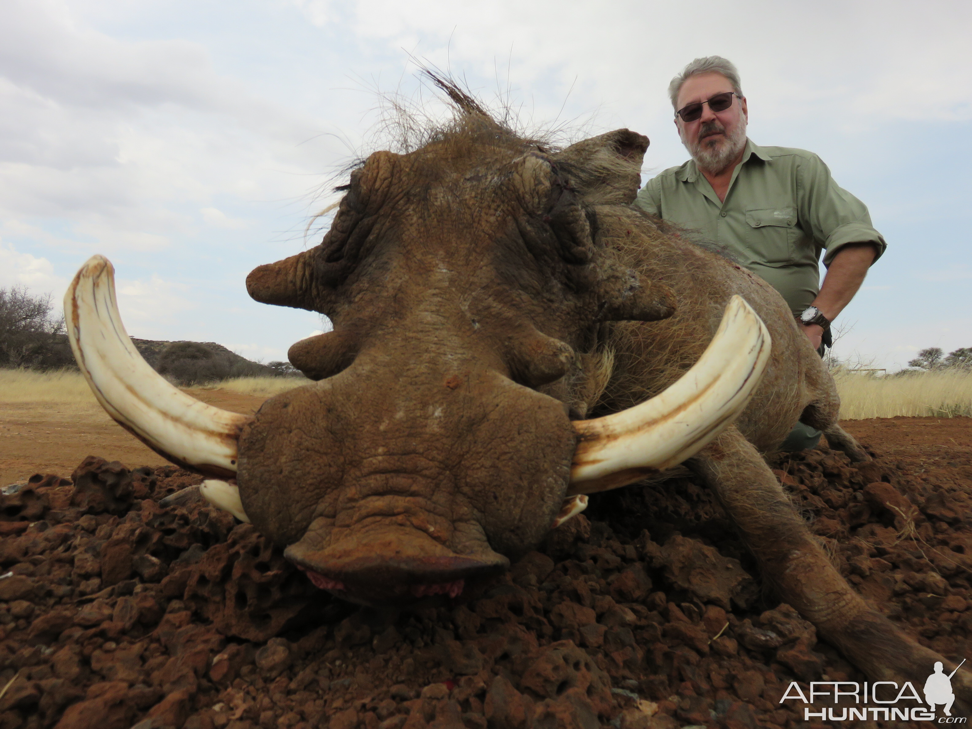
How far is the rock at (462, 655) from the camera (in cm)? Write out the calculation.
Edges: (442, 660), (483, 660)
Actual span ≈ 2.9 cm
Span in the image = 483 - 442 = 41 px
Focal length ≈ 740 px
Distance from the camera = focal length × actual span / span in the image = 740 × 2.9 / 41 = 52.3 cm
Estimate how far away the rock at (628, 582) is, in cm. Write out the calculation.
Edges: (612, 596), (648, 575)
Actual span ≈ 3.9 cm
Span in the image = √((648 - 612)² + (596 - 575)²) = 42 px
Distance from the camera = focal length × actual span / span in the image = 740 × 3.9 / 42 = 68.7 cm
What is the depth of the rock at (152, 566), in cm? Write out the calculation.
Edges: (133, 568), (167, 568)
Actual span ≈ 3.1 cm
Span in the image = 167 - 133 = 34 px
Distance from the camera = focal length × actual span / span in the image = 740 × 3.1 / 34 = 67.5 cm
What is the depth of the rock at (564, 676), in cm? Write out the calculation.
Edges: (523, 674), (613, 703)
Actual span ≈ 6.4 cm
Span in the image = √((613 - 523)² + (703 - 674)²) = 95 px
Distance from the camera = focal length × actual span / span in the image = 740 × 6.4 / 95 = 49.9 cm
